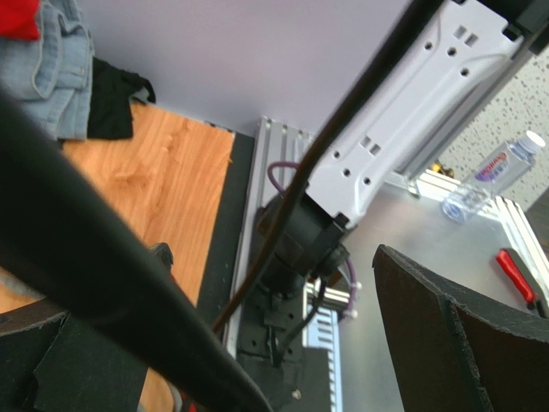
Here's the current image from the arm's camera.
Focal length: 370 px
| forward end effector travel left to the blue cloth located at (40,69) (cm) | 33 |
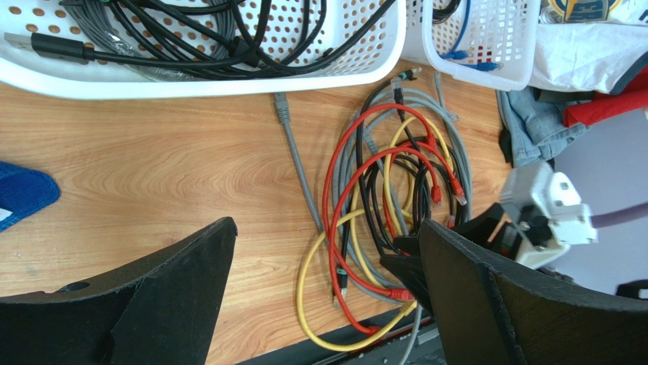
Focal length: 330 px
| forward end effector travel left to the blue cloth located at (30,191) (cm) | 5 |
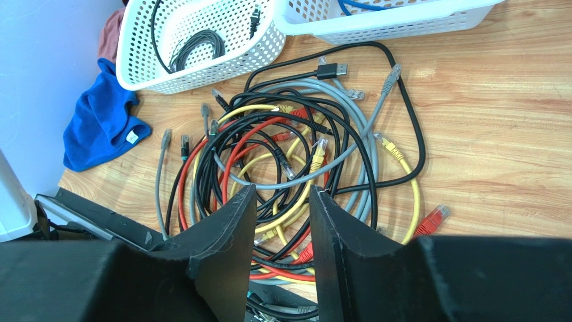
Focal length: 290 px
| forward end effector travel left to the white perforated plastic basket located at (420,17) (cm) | 20 |
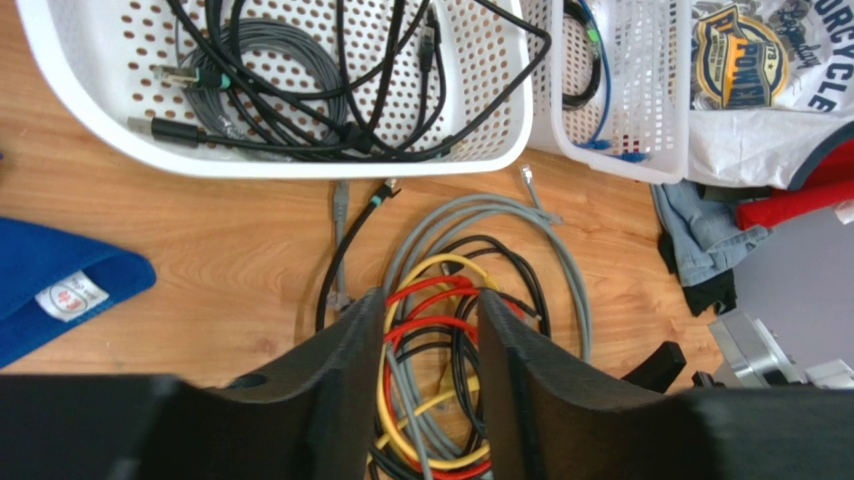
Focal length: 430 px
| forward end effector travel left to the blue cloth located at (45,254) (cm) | 7 |
